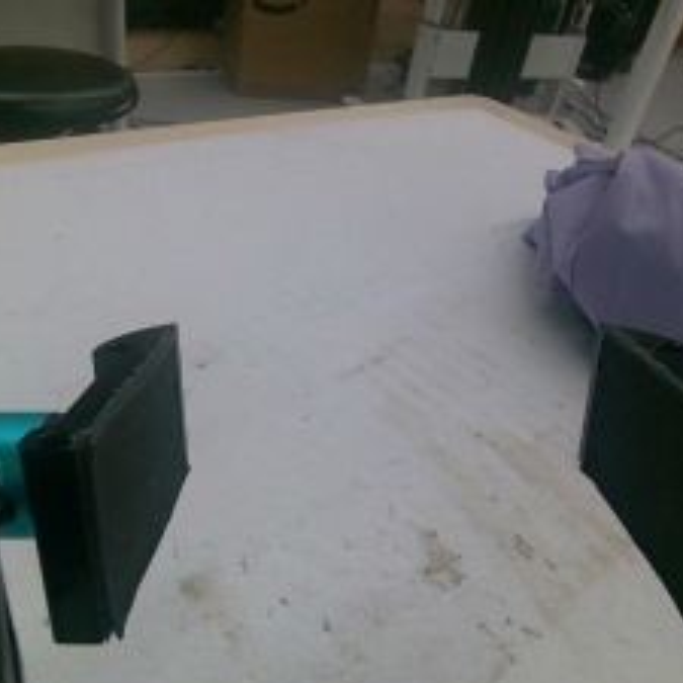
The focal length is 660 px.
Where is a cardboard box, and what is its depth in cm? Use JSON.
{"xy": [299, 40], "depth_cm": 242.5}
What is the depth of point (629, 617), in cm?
20.3
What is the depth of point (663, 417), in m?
0.088
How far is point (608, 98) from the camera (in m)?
3.010
